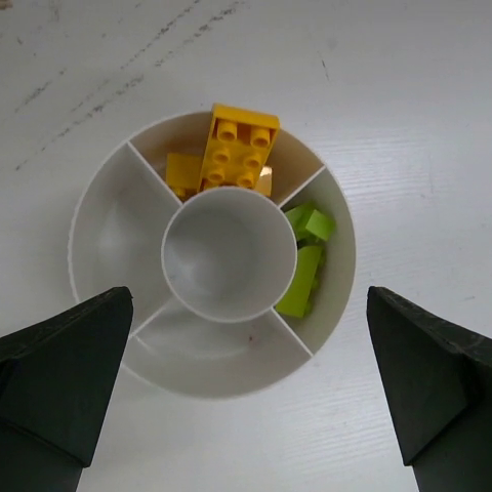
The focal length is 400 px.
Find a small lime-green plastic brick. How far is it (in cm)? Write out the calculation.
Pixel: (294, 304)
Edge pixels: (289, 315), (318, 245)
Size in pixels = sqrt((318 - 289)^2 + (315 - 245)^2) = 76 px
Actual size ≈ 4.6 cm
Depth = focal length * actual size / size in pixels = 400 * 4.6 / 76 = 24.2 cm
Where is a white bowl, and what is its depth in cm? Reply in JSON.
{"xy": [190, 354], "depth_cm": 29.3}
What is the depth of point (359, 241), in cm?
32.6
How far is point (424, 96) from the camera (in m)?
0.34
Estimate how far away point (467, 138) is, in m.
0.35
